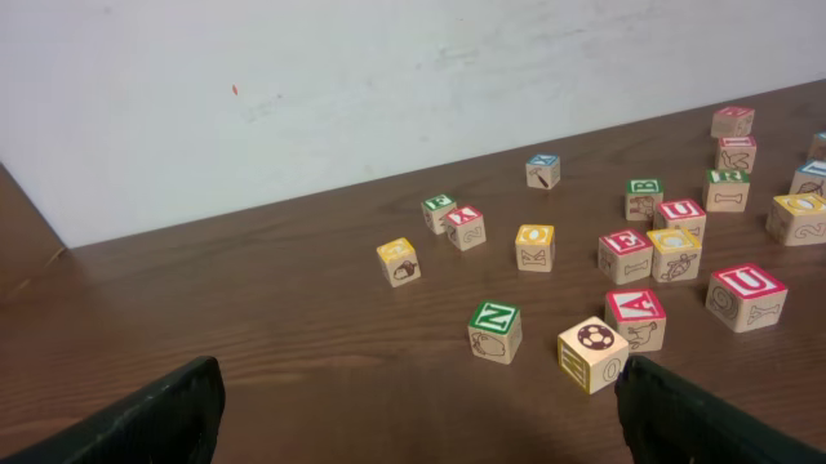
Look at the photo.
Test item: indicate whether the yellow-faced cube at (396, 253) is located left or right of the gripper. left
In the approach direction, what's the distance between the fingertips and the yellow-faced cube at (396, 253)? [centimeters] roughly 26.8 centimeters
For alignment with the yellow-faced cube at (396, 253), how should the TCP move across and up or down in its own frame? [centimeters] left 1.8 centimeters, down 11.5 centimeters
